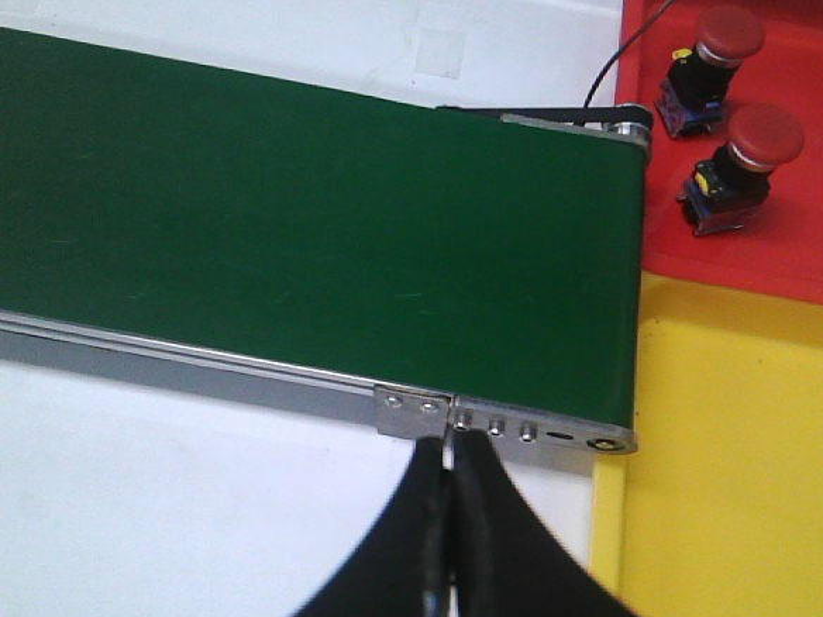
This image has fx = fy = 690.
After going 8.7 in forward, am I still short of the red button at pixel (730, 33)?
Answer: Yes
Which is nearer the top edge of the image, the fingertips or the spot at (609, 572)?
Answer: The fingertips
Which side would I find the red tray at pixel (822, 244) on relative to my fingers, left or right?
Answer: Right
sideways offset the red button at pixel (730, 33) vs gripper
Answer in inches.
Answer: Right by 6.0 in
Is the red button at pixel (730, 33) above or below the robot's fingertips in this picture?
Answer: Above
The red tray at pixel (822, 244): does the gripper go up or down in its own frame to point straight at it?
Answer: Down
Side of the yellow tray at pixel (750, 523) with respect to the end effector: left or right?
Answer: Right
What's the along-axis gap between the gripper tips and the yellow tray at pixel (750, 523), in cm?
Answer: 18.7 cm
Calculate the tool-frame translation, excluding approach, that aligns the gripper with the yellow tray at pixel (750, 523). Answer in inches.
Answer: Right by 5.7 in, down by 6.0 in
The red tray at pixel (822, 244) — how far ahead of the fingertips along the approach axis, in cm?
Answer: 30.9 cm
